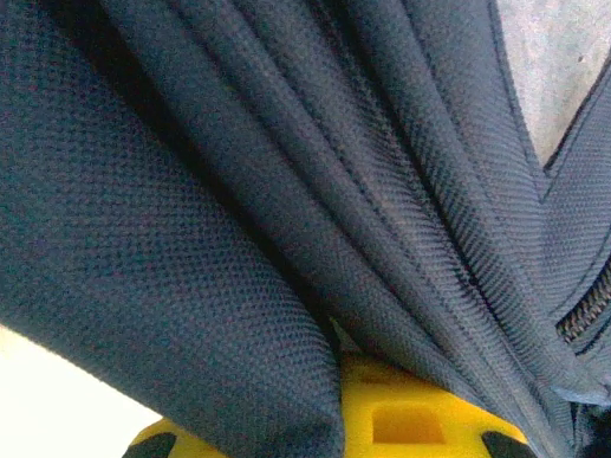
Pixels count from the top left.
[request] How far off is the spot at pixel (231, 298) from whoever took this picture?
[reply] 0.06 m
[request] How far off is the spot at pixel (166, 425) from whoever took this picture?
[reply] 0.07 m
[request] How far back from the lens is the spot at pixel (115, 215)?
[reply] 0.06 m
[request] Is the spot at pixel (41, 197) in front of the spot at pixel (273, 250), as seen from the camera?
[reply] yes
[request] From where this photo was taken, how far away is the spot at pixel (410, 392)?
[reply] 0.07 m
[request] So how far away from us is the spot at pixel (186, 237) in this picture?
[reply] 0.06 m
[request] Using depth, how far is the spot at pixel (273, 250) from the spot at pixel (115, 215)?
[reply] 0.03 m
